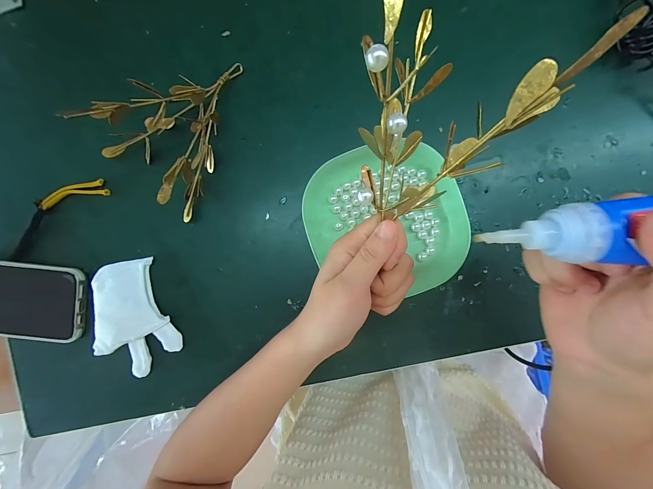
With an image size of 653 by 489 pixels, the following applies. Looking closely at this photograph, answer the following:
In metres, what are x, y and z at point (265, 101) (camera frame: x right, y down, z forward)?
(-0.065, -0.152, 0.295)

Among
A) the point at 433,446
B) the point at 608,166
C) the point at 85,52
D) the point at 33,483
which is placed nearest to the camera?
the point at 433,446

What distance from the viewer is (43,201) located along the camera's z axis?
0.298 m

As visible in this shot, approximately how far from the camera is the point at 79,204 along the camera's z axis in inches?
12.19

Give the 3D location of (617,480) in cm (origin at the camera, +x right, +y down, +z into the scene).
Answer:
(22.5, 18.3, 21.4)

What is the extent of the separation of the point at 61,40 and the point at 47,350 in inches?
13.84

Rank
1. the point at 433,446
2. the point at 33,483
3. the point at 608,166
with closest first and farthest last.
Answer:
the point at 433,446 → the point at 608,166 → the point at 33,483

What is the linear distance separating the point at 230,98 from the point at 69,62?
0.193 m

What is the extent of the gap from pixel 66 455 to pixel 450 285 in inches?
28.03

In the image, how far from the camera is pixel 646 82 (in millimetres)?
276

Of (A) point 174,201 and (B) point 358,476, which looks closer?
(B) point 358,476

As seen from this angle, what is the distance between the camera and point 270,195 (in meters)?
0.297

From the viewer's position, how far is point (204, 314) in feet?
0.967

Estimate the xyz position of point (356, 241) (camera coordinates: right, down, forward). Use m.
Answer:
(0.021, -0.002, 0.194)

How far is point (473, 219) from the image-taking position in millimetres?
282

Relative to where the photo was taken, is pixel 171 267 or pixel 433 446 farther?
pixel 171 267

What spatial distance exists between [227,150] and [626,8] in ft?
1.301

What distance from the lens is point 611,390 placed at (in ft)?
0.553

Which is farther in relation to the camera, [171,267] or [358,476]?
[171,267]

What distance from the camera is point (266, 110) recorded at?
0.295 meters

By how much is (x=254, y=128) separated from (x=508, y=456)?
0.373 metres

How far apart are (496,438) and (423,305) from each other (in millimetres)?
125

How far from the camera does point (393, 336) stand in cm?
28.7
